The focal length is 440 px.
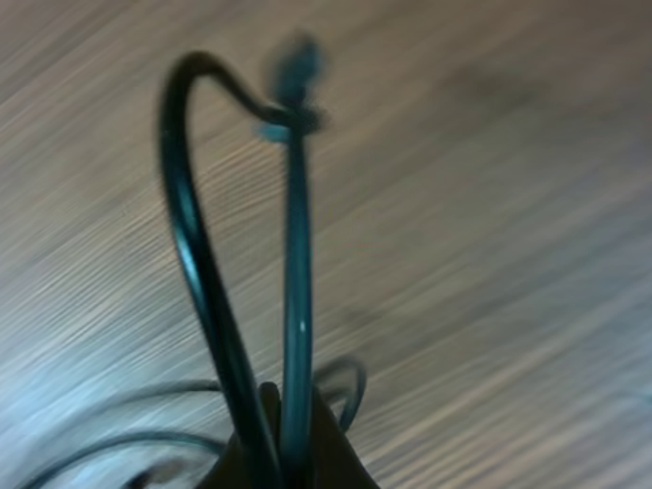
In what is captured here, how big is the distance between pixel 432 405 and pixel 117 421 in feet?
0.495

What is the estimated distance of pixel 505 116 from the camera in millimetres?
208

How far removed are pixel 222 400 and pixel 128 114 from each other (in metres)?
0.160

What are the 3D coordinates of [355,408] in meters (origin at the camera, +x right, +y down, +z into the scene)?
(0.013, 0.073, 0.197)

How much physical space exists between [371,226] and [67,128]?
0.593 feet

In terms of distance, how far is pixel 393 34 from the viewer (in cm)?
22.1

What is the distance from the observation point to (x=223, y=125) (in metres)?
0.226

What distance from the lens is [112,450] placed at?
0.208 metres

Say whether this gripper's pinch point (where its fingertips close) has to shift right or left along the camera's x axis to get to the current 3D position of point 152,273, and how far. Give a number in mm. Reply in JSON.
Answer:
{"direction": "left", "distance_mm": 81}

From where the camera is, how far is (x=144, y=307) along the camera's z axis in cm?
21.7

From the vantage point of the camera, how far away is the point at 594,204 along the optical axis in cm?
19.7

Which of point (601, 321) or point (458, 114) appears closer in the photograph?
point (601, 321)

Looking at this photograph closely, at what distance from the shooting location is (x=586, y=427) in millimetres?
185

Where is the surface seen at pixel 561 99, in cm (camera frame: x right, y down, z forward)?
(10.5, -6.5, 20.6)

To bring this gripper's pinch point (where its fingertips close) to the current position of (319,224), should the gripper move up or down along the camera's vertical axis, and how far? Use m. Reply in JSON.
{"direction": "up", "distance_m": 0.044}

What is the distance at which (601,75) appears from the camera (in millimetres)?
205

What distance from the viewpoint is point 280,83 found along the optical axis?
0.225 m

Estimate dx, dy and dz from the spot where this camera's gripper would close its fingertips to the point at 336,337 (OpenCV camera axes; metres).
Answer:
(0.012, 0.008, 0.108)

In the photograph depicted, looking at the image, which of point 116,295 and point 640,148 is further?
point 116,295

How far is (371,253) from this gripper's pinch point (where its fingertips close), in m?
0.119

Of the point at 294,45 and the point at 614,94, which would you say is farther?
the point at 294,45

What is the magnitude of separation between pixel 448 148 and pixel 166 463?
20.0cm

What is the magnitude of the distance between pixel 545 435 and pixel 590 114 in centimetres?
13.9

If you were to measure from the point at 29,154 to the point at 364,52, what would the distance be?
19.6 cm

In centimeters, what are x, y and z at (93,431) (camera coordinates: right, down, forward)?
(-11.7, 9.4, 21.0)
